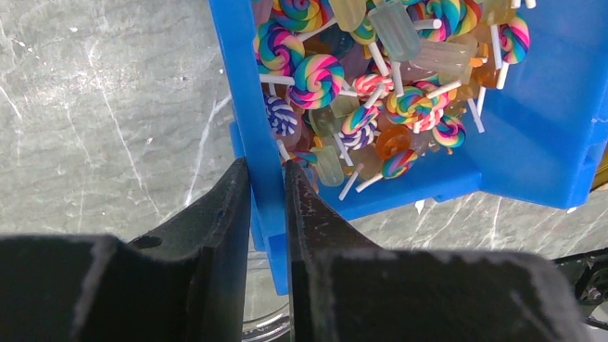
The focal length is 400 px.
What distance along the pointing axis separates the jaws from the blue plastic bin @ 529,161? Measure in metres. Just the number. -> 0.033
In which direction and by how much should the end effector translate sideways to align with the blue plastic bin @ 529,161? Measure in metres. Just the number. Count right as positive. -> +0.130
